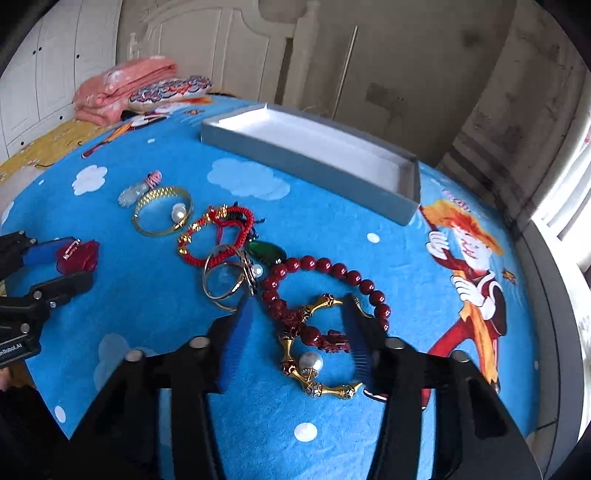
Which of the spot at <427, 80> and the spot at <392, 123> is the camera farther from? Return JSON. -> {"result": "spot at <392, 123>"}
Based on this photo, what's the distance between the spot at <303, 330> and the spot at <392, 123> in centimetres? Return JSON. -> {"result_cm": 92.5}
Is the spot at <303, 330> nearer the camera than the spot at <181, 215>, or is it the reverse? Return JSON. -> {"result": "spot at <303, 330>"}
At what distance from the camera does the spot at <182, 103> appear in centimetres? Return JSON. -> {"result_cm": 40.2}
